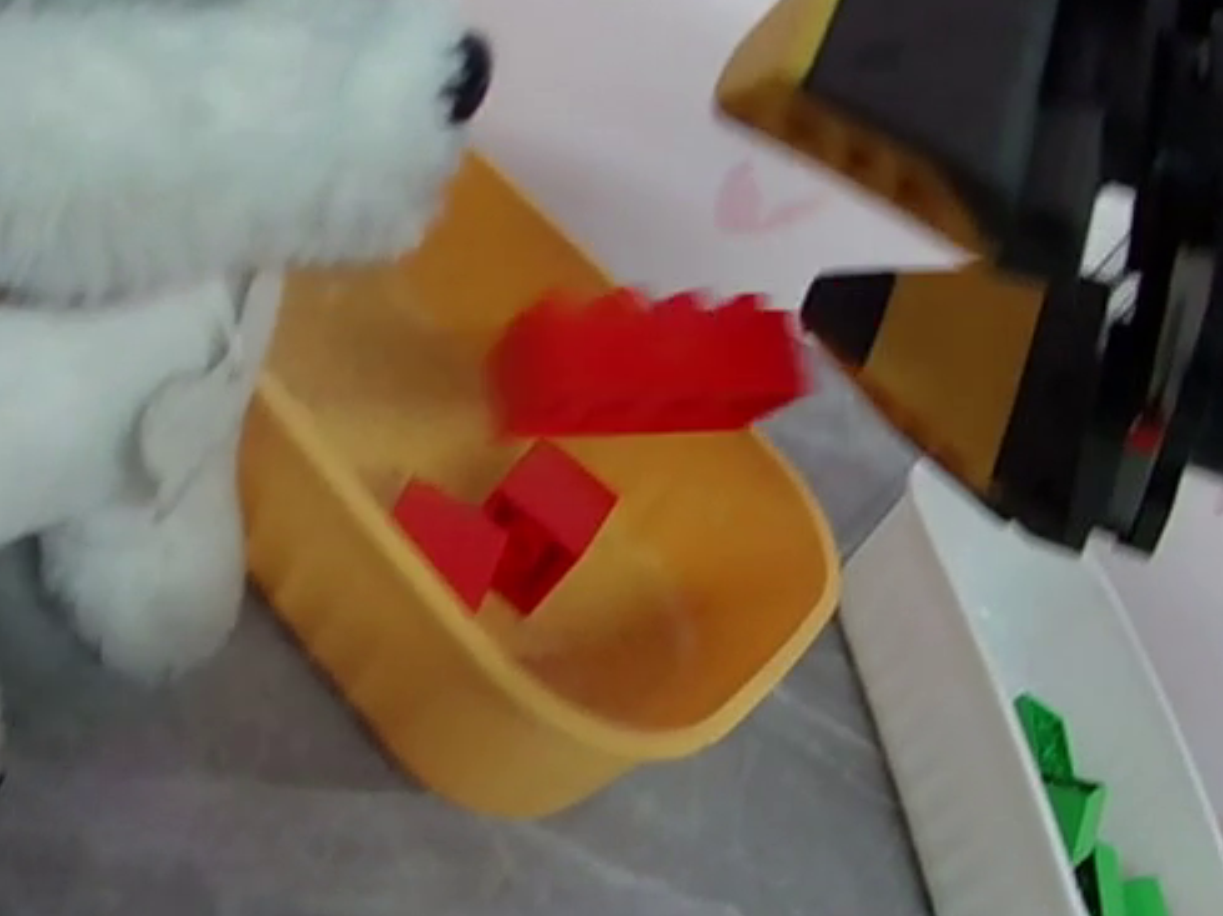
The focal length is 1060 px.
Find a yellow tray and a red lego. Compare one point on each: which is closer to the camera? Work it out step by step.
Yellow tray: at (705, 590), depth ≈ 34.9 cm
Red lego: at (622, 363), depth ≈ 21.4 cm
Comparison: 21.4 < 34.9
Answer: red lego
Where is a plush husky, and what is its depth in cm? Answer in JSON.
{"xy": [123, 46], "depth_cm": 10.6}
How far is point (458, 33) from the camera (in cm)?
14.6
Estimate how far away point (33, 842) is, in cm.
20.5
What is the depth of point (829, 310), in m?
0.241
